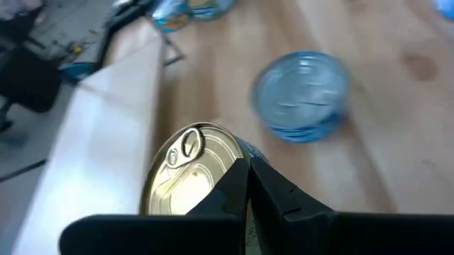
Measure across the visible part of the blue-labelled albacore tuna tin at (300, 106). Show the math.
True size: about 8.8 cm
Edge pixels: (300, 51), (300, 142)
Apparent size = 142 - 51 = 91 px
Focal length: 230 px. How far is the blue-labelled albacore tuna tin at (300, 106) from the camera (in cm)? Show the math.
Depth = focal length * true size / apparent size = 230 * 8.8 / 91 = 22.2 cm
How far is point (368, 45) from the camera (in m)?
0.229
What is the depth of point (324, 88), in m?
0.192
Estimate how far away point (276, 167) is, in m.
0.217
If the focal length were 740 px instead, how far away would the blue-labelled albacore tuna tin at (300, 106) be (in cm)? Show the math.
Depth = focal length * true size / apparent size = 740 * 8.8 / 91 = 71.6 cm
